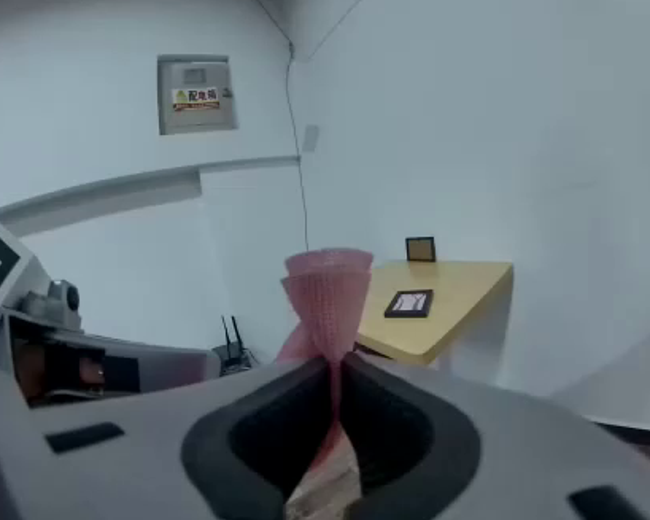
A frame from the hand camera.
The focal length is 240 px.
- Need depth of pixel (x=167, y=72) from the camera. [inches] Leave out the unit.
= 41.9
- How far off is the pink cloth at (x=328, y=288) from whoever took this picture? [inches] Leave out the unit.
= 4.2
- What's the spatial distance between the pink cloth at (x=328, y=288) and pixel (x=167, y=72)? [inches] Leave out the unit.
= 70.2
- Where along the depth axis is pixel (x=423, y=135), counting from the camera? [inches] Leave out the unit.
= 34.3
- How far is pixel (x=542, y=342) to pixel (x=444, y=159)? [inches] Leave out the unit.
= 31.5
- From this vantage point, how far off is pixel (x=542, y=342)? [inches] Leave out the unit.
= 26.7
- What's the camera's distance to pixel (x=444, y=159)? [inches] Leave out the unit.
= 32.8
